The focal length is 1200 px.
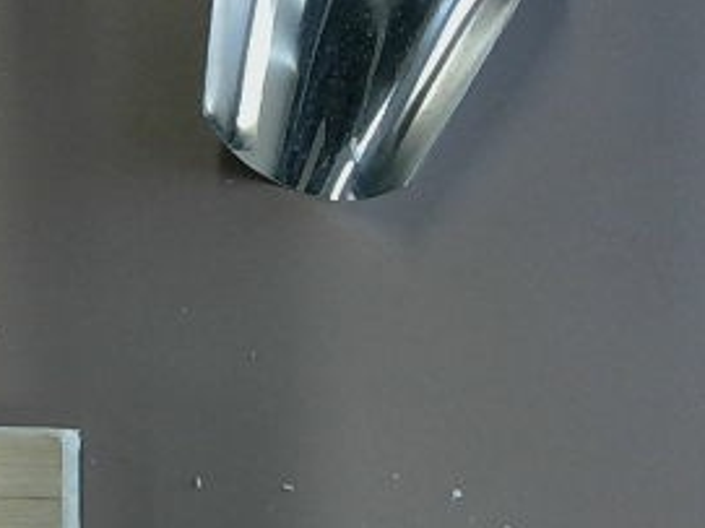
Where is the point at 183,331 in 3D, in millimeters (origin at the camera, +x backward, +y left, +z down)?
(-389, 55, 22)

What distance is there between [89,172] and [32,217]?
0.97 inches

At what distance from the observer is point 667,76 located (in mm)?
383

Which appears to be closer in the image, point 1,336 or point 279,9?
point 279,9

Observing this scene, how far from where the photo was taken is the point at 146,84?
0.392 meters

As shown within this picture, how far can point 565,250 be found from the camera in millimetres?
384

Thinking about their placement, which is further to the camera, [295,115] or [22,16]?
[22,16]

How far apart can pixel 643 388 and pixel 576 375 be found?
0.020 m

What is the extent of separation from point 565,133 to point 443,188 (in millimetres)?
40

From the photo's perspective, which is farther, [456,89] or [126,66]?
[126,66]

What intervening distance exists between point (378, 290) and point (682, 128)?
10.4 cm

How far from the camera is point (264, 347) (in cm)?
38.8

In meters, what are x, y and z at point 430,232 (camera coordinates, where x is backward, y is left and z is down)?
(-0.386, -0.024, -0.010)

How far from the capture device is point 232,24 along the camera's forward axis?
0.363m

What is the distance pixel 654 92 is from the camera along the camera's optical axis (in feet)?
1.258

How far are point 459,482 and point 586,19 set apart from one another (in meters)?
0.149

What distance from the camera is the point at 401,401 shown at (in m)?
0.385

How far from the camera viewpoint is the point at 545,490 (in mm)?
382

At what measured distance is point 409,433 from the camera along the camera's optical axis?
385mm

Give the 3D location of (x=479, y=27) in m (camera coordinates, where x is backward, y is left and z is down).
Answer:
(-0.359, -0.037, -0.069)

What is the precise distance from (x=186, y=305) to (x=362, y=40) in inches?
4.02
